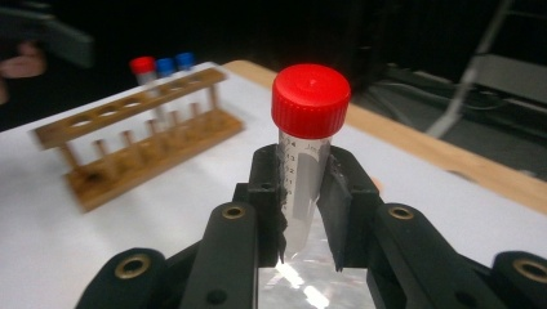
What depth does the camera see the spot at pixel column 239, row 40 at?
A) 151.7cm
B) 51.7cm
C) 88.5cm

A) 151.7cm

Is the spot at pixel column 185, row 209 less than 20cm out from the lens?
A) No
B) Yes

A) No

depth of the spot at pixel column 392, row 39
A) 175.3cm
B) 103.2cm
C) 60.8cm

A) 175.3cm

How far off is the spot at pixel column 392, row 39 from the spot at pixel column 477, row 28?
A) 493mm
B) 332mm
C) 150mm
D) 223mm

A) 493mm

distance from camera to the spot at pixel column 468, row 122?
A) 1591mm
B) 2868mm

A) 1591mm

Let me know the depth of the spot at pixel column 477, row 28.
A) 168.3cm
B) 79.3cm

A) 168.3cm

